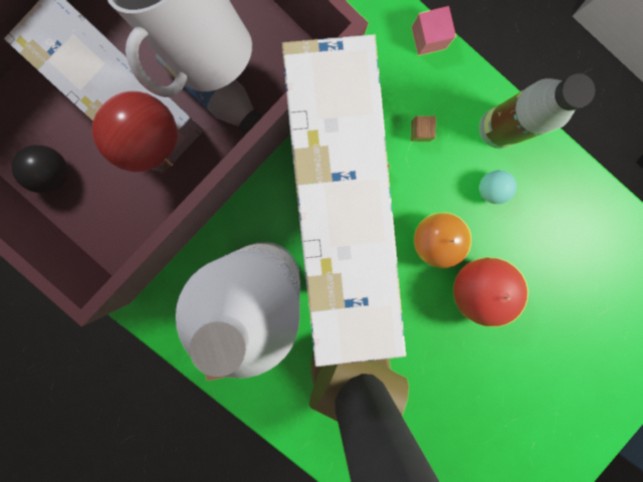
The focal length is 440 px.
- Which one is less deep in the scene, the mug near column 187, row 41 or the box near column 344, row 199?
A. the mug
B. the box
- B.
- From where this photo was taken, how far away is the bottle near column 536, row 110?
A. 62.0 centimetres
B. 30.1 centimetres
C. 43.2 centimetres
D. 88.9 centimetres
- C.
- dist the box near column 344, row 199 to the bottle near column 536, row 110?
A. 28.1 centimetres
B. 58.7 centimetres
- A.
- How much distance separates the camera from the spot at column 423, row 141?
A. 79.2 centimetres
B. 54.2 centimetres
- B.
